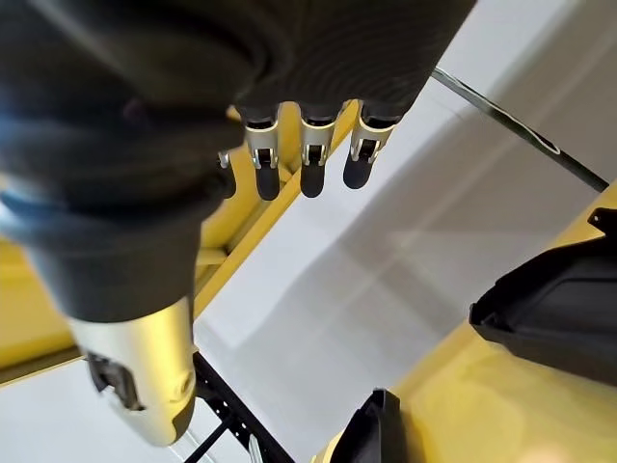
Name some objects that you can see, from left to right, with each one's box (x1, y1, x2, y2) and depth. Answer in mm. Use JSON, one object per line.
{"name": "black plastic part", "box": [193, 352, 293, 463], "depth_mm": 594}
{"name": "black plastic part", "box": [255, 165, 280, 201], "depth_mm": 168}
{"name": "black plastic part", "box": [301, 162, 325, 198], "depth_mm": 177}
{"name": "black plastic part", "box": [343, 153, 372, 189], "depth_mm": 162}
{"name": "thin metal rod", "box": [432, 68, 609, 192], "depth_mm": 716}
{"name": "black plastic part", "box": [469, 208, 617, 386], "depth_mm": 266}

